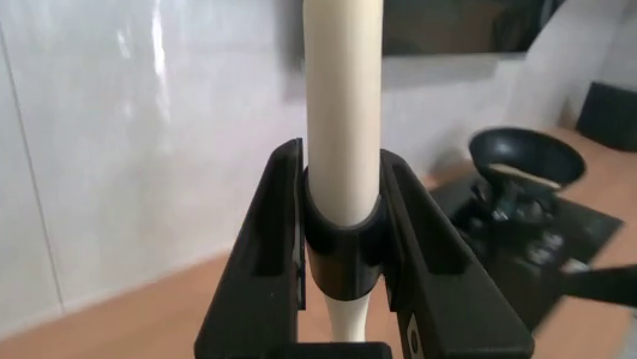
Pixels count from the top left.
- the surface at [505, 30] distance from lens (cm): 95.8
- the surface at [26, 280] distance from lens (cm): 56.2
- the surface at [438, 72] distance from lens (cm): 101.0
